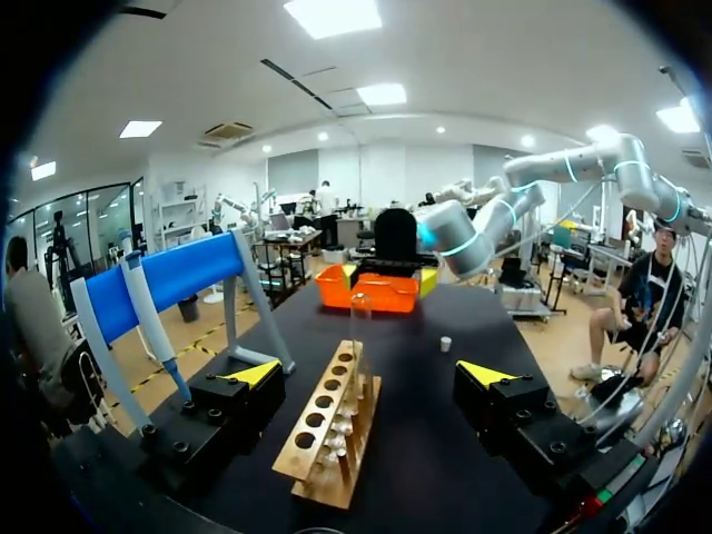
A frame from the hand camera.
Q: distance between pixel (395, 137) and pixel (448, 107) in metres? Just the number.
1.82
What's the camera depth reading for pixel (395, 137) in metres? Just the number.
4.42
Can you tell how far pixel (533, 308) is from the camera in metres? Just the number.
1.95
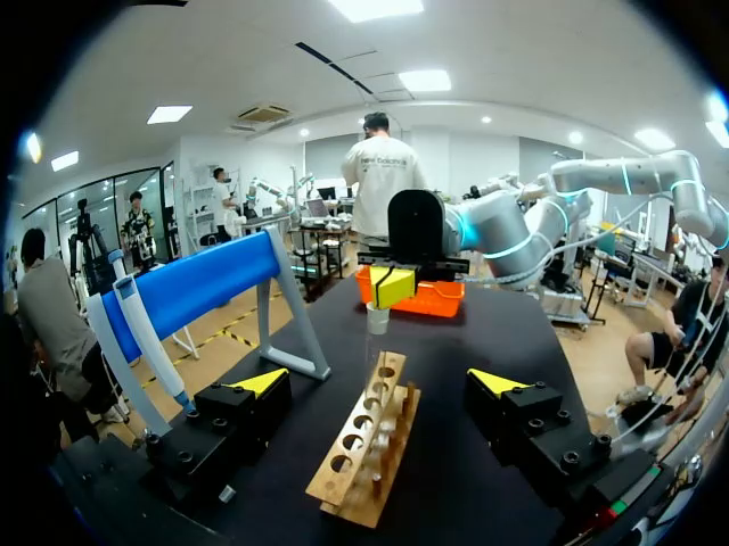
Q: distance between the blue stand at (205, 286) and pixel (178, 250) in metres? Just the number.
5.56
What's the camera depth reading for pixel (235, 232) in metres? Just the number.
2.59
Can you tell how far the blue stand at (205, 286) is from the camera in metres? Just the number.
0.23
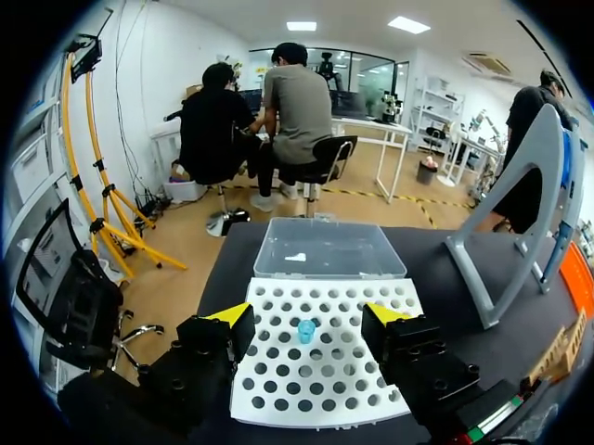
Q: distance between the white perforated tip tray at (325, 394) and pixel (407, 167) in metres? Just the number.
3.17
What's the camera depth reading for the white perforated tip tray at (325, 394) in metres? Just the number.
0.08
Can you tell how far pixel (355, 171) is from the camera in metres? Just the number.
2.30
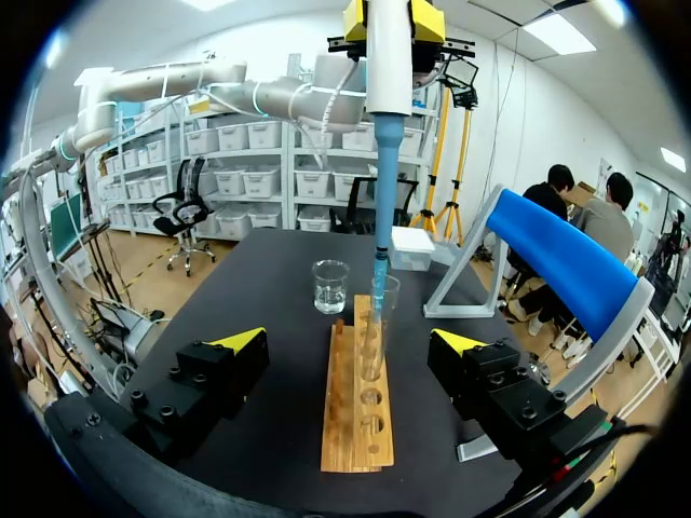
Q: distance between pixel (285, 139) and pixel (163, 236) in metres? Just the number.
2.10
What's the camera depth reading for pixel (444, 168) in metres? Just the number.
2.07
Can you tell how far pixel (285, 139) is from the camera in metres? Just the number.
1.62
